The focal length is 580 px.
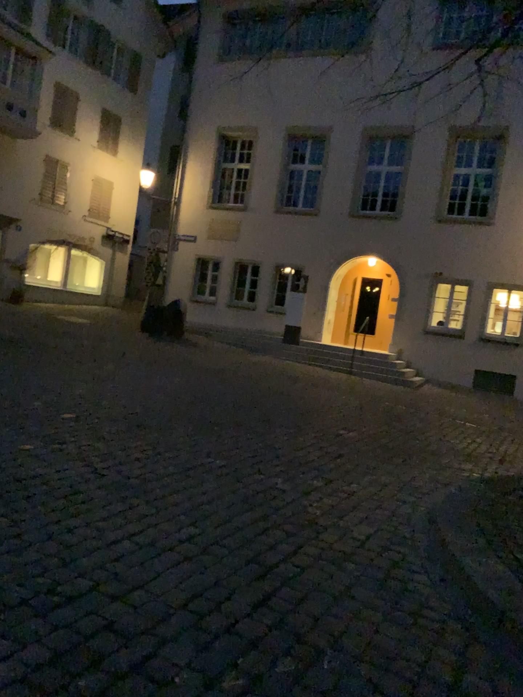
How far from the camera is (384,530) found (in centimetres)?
375

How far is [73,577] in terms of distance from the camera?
2.56 m

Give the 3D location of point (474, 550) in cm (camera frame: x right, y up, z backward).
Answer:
(127, -124, -344)

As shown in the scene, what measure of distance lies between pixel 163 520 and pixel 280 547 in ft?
2.28

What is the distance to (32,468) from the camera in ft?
12.6

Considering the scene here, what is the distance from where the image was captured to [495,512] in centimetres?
406

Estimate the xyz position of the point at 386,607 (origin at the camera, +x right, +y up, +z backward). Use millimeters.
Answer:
(597, -1259, -2736)

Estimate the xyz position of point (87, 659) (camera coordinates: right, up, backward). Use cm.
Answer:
(-61, -112, -203)

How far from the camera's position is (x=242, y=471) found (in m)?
4.63

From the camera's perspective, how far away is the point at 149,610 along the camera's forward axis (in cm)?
240

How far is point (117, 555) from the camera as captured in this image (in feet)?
9.27

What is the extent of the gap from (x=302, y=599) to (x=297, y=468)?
228cm

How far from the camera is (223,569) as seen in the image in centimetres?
288

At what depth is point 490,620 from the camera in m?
2.68
